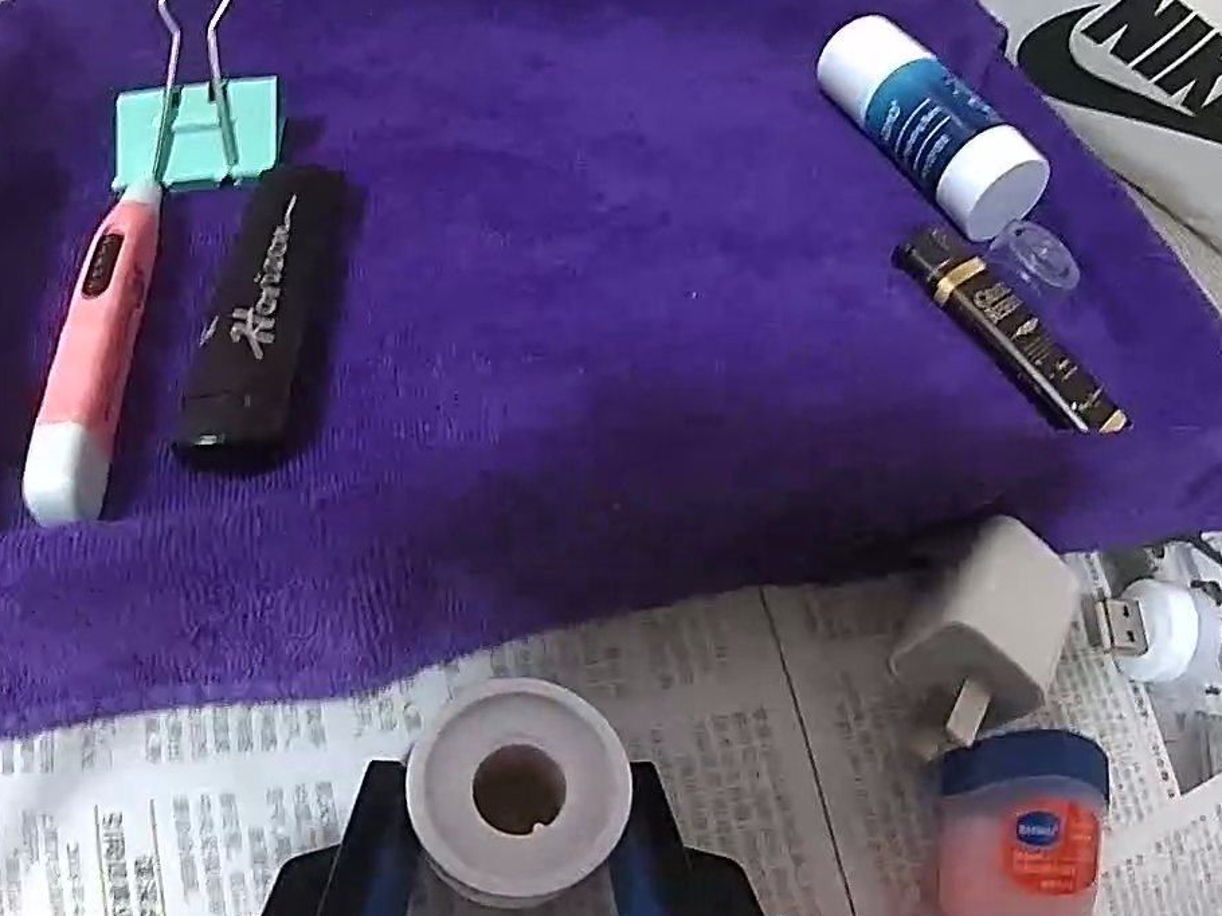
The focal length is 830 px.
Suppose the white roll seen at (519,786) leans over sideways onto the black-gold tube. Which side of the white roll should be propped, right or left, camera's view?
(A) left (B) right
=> (B) right
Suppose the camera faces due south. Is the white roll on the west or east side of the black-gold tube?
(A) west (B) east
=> (B) east
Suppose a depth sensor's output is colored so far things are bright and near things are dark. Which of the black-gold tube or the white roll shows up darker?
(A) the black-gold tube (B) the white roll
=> (B) the white roll
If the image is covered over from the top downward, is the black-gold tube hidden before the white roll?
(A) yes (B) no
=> (A) yes
